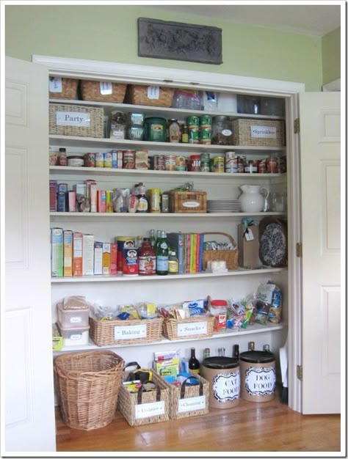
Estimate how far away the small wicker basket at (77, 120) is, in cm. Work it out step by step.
Edge pixels: (49, 118), (105, 122)
Physical size ≈ 37.3 cm
Size in pixels = √((105 − 49)² + (122 − 118)²) = 56 px
Focal length ≈ 450 px
Depth = focal length × physical size ÷ size in pixels = 450 × 37.3 ÷ 56 = 299.7 cm
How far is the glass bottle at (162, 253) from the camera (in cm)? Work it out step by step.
Edge pixels: (162, 231), (162, 275)
Physical size ≈ 31.2 cm
Size in pixels = 275 − 231 = 44 px
Depth = focal length × physical size ÷ size in pixels = 450 × 31.2 ÷ 44 = 319.1 cm
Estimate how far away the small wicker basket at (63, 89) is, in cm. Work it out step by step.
Edge pixels: (48, 87), (78, 87)
Physical size ≈ 18.9 cm
Size in pixels = 78 − 48 = 30 px
Depth = focal length × physical size ÷ size in pixels = 450 × 18.9 ÷ 30 = 283.5 cm
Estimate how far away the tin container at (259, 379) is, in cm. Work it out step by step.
Edge pixels: (257, 350), (257, 402)
Physical size ≈ 38.2 cm
Size in pixels = 402 − 350 = 52 px
Depth = focal length × physical size ÷ size in pixels = 450 × 38.2 ÷ 52 = 330.6 cm
